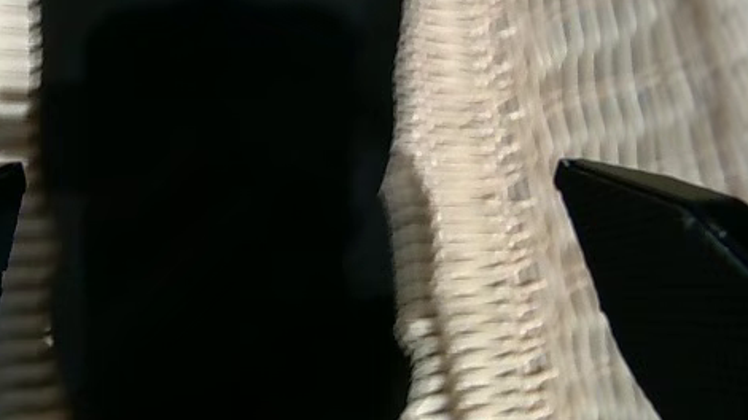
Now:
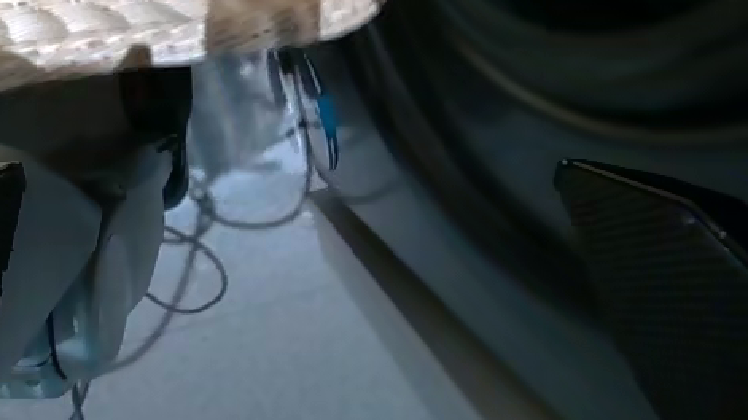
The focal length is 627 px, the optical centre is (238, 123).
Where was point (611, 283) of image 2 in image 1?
on the gripper
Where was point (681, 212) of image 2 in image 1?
on the gripper
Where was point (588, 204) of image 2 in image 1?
on the gripper
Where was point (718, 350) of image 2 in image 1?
on the gripper
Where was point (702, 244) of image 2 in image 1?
on the gripper
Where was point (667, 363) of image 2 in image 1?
on the gripper
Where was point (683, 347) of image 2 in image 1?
on the gripper
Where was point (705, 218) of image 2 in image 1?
on the gripper
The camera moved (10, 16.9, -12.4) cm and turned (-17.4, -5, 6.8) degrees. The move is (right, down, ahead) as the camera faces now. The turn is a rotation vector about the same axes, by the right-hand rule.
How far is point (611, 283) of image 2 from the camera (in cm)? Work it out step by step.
In image 1: it moves with the camera, so can't triangulate
Depth ≈ 8.9 cm
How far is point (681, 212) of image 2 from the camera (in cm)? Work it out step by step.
In image 1: it moves with the camera, so can't triangulate
Depth ≈ 7.4 cm
